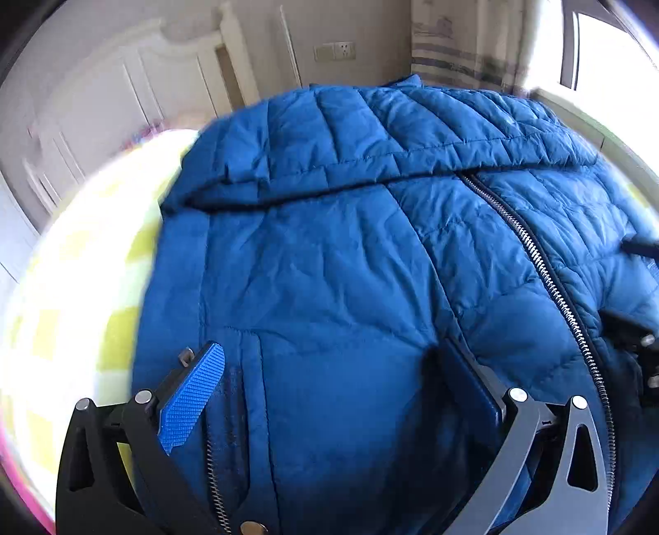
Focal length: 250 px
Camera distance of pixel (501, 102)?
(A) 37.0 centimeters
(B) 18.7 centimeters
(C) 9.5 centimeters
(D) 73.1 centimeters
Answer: B
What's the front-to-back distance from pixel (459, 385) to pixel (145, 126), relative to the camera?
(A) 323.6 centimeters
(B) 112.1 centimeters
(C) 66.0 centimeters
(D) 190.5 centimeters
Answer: C
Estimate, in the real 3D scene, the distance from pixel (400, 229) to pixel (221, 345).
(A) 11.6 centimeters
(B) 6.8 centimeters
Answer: A
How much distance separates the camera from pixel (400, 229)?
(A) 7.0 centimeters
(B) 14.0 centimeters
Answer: B
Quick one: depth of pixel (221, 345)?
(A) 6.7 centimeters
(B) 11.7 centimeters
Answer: B
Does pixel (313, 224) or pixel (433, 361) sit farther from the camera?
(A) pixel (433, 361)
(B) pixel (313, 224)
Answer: B
